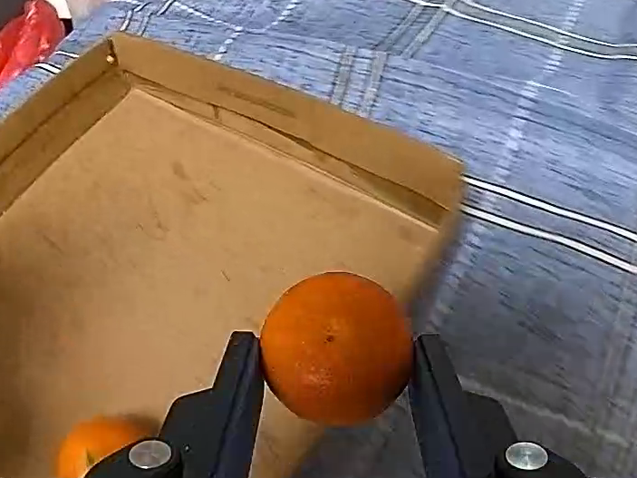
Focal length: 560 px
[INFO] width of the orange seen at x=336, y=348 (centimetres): 3.1
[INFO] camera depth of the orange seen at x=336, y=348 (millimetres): 106
